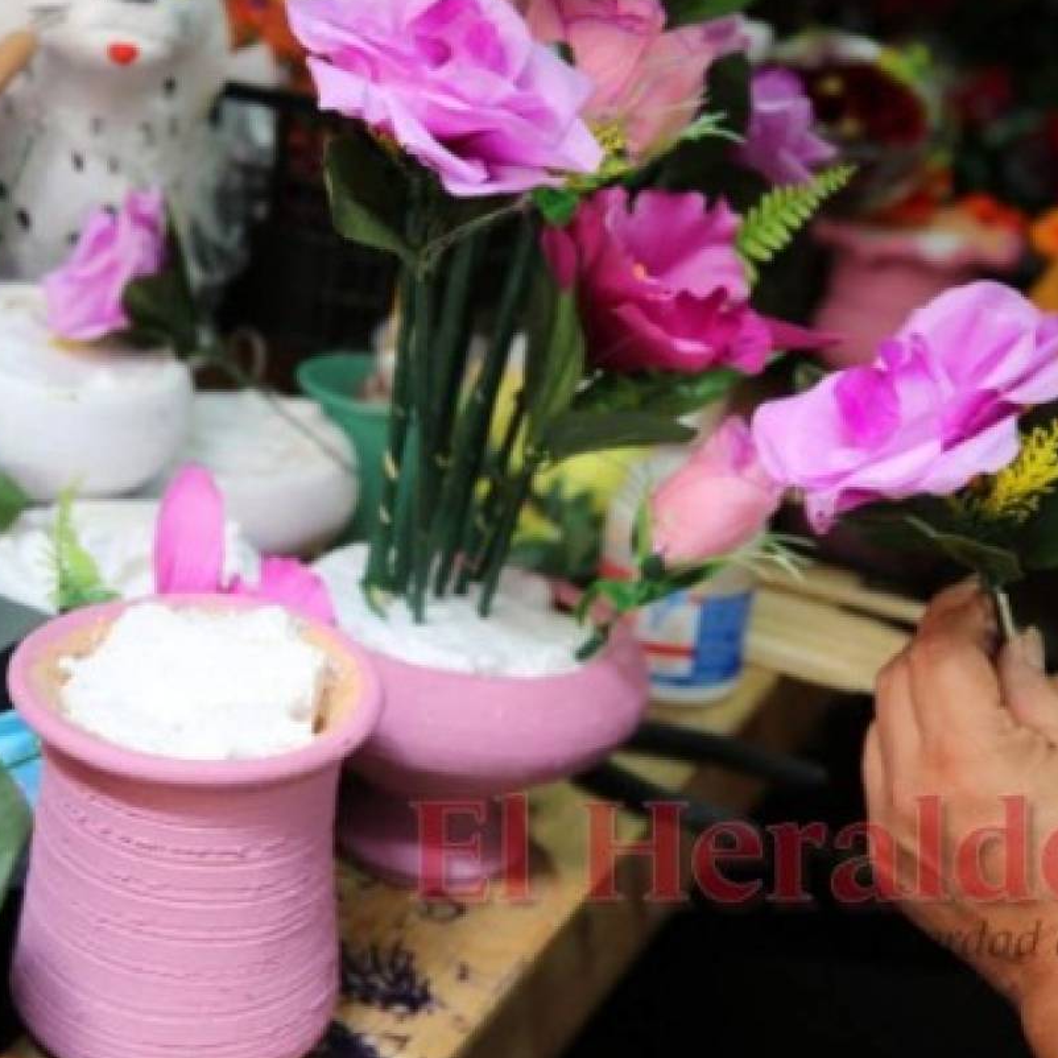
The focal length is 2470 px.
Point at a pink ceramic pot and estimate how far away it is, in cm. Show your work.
Pixel: (479, 757)
Endpoints: (341, 839), (644, 660)
Size in the image = sqrt((644 - 341)^2 + (839 - 660)^2) = 352 px
True size: about 13.7 cm
Depth = focal length * true size / size in the image = 2470 * 13.7 / 352 = 96.1 cm
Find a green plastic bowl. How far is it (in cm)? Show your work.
Pixel: (351, 421)
Endpoints: (334, 354), (366, 534)
Size in the image = sqrt((366 - 334)^2 + (534 - 354)^2) = 183 px
True size: about 8.8 cm
Depth = focal length * true size / size in the image = 2470 * 8.8 / 183 = 118.8 cm
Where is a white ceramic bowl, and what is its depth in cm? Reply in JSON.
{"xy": [100, 540], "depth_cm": 101.4}
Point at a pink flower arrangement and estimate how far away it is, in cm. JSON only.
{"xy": [921, 404], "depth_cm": 84.7}
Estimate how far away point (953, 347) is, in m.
0.854
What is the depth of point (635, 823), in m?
1.092
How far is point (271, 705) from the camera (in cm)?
85.3
